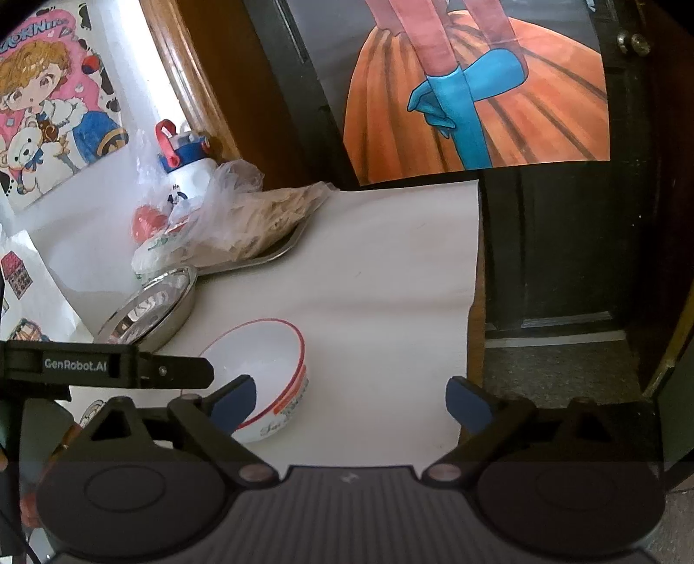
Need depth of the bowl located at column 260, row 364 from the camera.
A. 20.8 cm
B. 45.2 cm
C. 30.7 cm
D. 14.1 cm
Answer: A
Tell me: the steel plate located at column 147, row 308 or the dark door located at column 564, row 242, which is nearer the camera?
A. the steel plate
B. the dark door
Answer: A
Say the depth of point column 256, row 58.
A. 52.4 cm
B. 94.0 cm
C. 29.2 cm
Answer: A
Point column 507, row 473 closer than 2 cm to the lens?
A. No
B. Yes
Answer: A
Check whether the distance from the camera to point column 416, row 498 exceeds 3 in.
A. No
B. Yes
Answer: A
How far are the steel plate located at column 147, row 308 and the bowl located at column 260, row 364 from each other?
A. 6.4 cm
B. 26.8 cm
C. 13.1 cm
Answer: B
